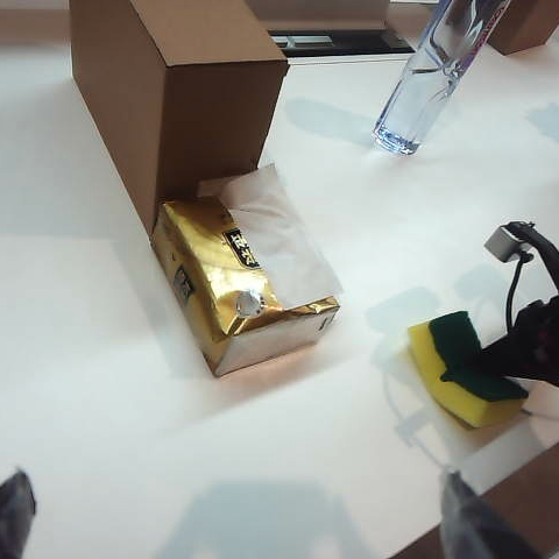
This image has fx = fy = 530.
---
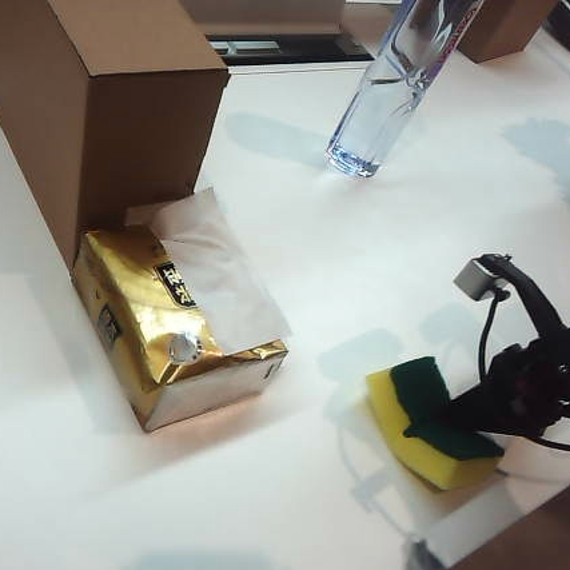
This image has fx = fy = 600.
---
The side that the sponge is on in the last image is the right.
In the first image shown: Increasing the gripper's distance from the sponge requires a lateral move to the left.
